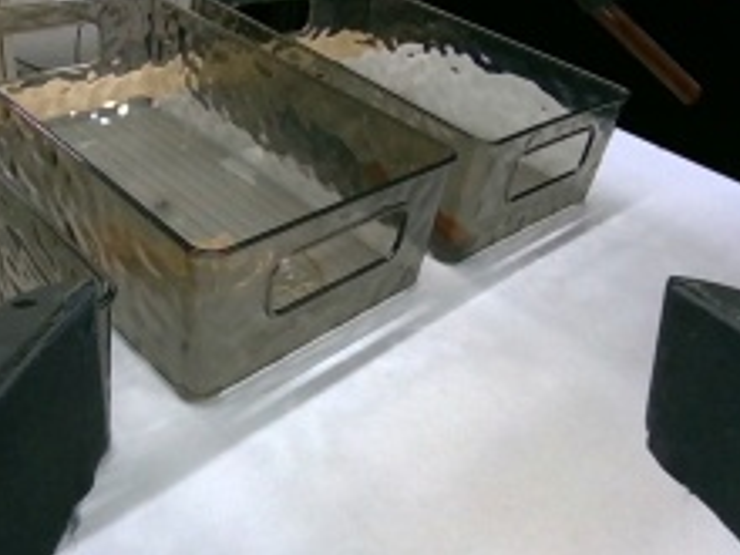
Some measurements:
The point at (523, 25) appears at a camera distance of 116.0 centimetres.
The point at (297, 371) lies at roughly 32.0 centimetres from the camera.
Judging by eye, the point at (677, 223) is 49.6 centimetres from the camera.
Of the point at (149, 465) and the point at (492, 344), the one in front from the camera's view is the point at (149, 465).
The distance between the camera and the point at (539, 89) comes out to 50.4 centimetres.
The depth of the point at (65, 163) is 29.0 centimetres.
